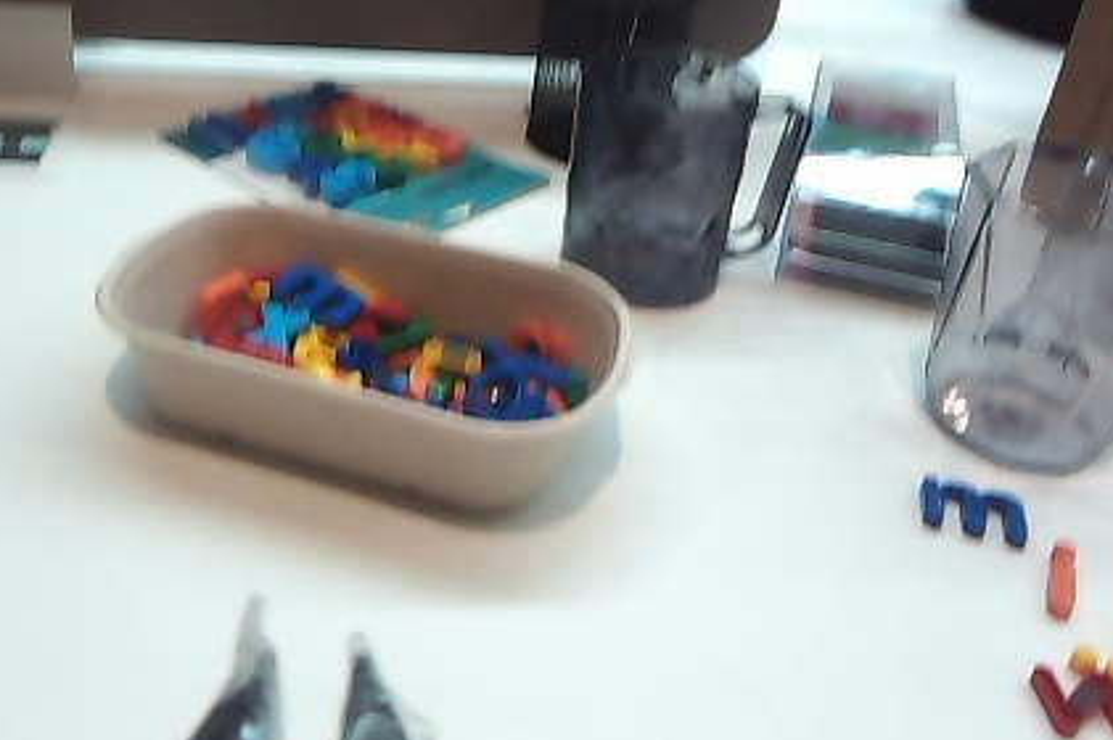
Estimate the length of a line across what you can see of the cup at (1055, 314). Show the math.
True size ≈ 12.2 cm
Edges: (1006, 464), (1109, 156)
Size in pixels = √((1109 - 1006)² + (464 - 156)²) = 325 px
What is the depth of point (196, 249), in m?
0.48
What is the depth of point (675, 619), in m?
0.37
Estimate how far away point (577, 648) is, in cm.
35.5
